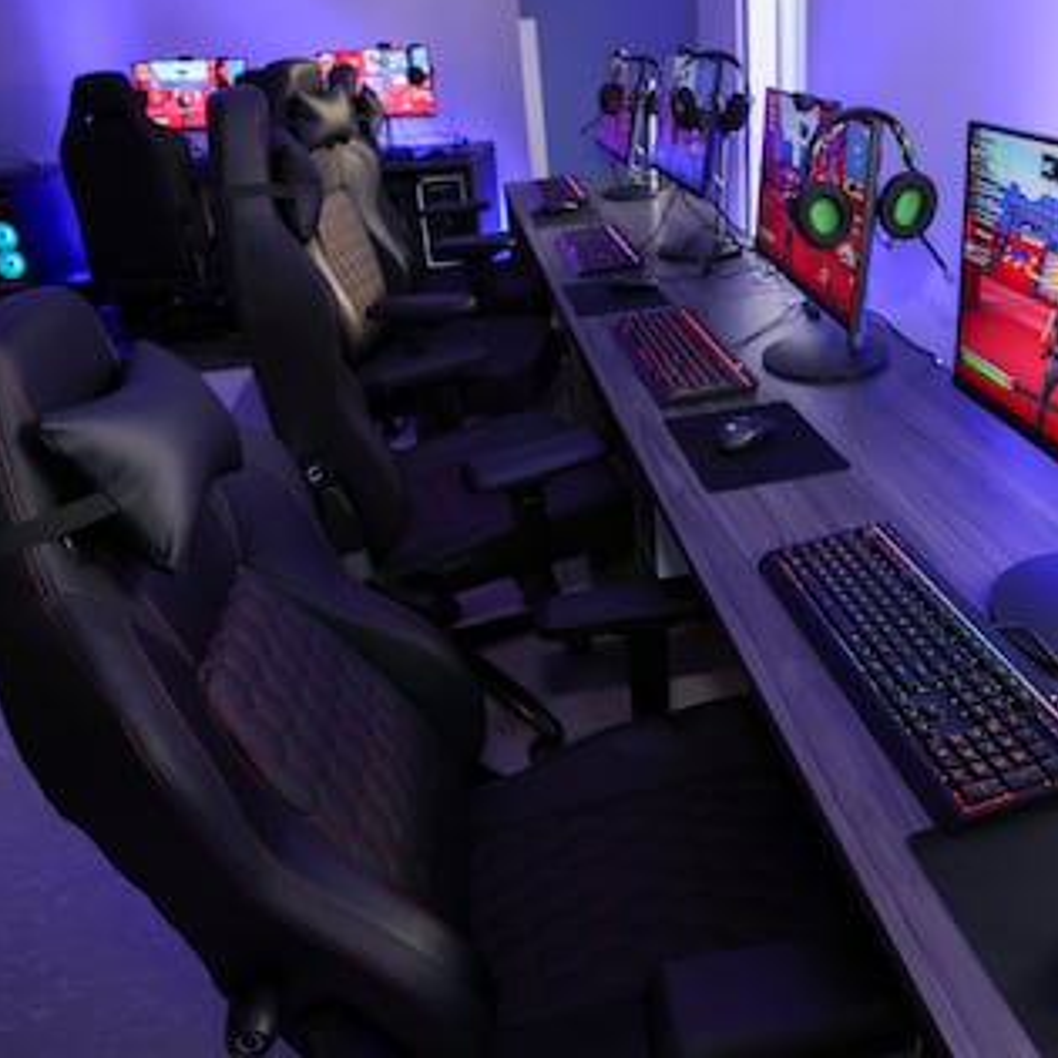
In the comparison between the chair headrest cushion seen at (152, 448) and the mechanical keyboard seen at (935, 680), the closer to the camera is the chair headrest cushion.
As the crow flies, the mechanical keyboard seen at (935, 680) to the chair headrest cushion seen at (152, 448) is 66.6 cm.
